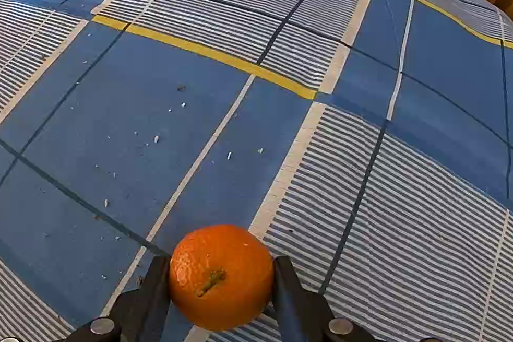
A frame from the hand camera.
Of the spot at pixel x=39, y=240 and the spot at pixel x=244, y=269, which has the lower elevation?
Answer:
The spot at pixel x=39, y=240 is lower.
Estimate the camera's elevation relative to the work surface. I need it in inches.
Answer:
The camera is at 5.4 in.
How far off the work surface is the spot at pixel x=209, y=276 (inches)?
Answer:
Its height is 1.3 in.
